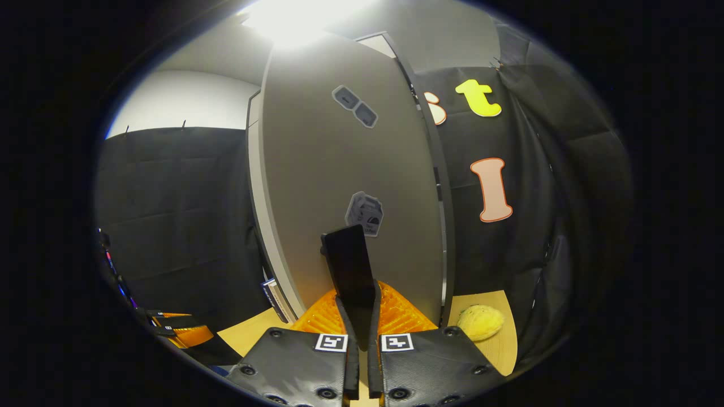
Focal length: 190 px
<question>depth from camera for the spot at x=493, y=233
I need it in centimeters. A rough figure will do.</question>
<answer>Roughly 16 cm</answer>
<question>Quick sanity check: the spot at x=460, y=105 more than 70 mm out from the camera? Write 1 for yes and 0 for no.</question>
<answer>1</answer>
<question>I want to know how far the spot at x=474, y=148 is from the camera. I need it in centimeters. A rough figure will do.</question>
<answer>Roughly 16 cm</answer>
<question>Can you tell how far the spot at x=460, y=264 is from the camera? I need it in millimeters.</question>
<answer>Roughly 175 mm</answer>
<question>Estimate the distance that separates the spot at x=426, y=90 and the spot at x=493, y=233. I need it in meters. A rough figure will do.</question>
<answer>Roughly 0.20 m</answer>
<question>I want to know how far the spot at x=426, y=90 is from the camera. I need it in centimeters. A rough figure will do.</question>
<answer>Roughly 16 cm</answer>
